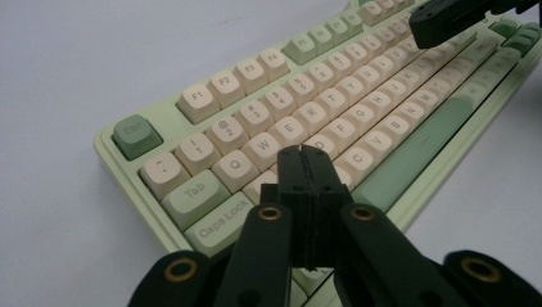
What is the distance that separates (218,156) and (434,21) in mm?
158

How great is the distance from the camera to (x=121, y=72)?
8.58 inches

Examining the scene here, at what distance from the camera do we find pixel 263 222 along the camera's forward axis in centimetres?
6.6

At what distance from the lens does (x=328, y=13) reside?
0.294m

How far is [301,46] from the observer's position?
0.624 feet

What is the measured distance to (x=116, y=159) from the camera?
0.138 metres

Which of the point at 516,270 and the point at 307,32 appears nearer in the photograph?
the point at 516,270

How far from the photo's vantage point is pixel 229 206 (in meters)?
0.127

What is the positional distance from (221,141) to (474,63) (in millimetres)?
203

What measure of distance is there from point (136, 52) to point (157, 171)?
15.3cm

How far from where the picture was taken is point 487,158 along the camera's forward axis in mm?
194

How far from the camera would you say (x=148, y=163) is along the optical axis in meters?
0.130

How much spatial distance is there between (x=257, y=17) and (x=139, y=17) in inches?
4.46

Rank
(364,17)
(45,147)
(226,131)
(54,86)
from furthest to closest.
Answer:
(364,17) > (54,86) > (45,147) > (226,131)

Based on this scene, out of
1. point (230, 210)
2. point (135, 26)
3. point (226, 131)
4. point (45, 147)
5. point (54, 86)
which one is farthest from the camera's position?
point (135, 26)

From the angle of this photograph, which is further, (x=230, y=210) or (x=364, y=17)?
(x=364, y=17)

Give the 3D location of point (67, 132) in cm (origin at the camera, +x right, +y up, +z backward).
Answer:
(-13.3, 1.3, -18.1)

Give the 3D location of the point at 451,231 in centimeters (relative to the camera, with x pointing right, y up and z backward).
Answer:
(10.4, -4.5, -15.9)

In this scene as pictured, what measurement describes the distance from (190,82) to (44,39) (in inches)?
5.42

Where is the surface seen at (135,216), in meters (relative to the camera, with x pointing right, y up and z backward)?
(-0.074, -0.034, -0.152)

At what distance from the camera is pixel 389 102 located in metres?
0.176

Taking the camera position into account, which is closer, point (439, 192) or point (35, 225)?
point (35, 225)

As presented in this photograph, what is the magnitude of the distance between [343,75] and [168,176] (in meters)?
0.130
